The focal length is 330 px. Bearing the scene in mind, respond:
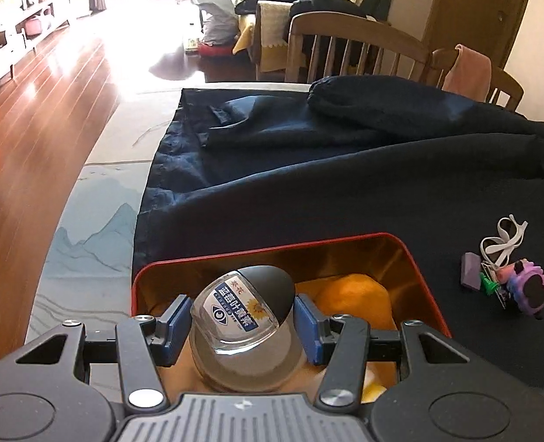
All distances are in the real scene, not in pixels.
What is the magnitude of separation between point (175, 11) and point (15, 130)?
2095mm

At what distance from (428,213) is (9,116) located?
2393 mm

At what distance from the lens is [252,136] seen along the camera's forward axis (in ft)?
1.154

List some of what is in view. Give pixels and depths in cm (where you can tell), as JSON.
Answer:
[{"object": "dark cloth", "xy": [376, 178], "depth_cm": 31.6}, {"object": "purple toy", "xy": [527, 289]}, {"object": "red tin box", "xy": [290, 250], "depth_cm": 20.7}, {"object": "orange", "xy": [351, 297], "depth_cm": 18.9}, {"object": "purple block", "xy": [470, 269], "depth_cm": 27.7}, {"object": "black cap", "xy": [269, 288], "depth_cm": 15.4}]

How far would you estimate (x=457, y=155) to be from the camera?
35.2cm

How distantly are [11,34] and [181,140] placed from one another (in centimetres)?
288.1

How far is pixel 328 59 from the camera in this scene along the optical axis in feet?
3.009

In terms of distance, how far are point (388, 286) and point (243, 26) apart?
6.751 feet

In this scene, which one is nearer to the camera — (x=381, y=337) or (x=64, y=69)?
(x=381, y=337)

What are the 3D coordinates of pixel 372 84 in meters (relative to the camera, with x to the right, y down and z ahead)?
(0.145, -0.193, 0.423)

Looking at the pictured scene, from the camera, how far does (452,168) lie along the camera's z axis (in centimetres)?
35.5

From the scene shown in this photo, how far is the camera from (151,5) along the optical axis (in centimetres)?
293.4

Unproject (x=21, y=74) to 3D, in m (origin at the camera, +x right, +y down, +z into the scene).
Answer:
(-2.138, -1.306, 2.009)

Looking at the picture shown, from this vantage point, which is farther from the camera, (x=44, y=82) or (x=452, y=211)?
(x=44, y=82)

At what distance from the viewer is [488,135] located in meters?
0.374

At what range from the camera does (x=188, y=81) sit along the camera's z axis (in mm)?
2042

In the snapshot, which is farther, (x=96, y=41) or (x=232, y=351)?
(x=96, y=41)

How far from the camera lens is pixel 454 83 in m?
0.895
